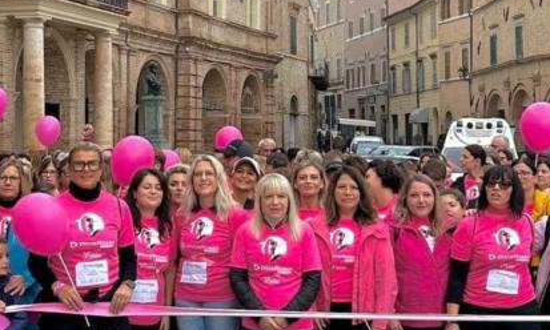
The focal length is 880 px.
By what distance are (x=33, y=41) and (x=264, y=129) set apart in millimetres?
16788

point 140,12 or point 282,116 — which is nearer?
point 140,12

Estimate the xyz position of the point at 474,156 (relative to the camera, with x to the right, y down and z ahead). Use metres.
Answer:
(2.05, -0.09, 9.11)

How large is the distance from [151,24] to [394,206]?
22669mm

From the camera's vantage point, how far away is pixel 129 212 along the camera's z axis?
531 cm

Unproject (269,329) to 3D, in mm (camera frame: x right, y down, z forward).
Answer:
(-32, 957, 5116)

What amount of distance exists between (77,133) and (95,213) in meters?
19.1

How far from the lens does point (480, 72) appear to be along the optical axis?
4655cm

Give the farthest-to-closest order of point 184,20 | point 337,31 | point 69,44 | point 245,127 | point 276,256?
point 337,31 → point 245,127 → point 184,20 → point 69,44 → point 276,256

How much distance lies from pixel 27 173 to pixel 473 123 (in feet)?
65.6

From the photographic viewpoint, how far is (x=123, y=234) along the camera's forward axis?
521 cm

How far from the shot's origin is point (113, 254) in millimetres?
5146

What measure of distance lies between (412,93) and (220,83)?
3103 centimetres

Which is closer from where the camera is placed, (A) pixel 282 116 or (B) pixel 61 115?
(B) pixel 61 115

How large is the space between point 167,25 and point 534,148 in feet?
64.5

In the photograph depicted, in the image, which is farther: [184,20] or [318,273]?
[184,20]

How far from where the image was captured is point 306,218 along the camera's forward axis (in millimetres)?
5692

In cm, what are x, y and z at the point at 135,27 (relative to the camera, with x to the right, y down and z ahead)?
(-426, -420, 2650)

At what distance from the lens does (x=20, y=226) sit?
15.4 ft

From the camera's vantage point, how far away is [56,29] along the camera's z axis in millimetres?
22576

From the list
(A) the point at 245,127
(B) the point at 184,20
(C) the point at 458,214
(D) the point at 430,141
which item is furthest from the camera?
(D) the point at 430,141

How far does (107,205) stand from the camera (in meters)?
5.18

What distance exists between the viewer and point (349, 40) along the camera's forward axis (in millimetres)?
75283
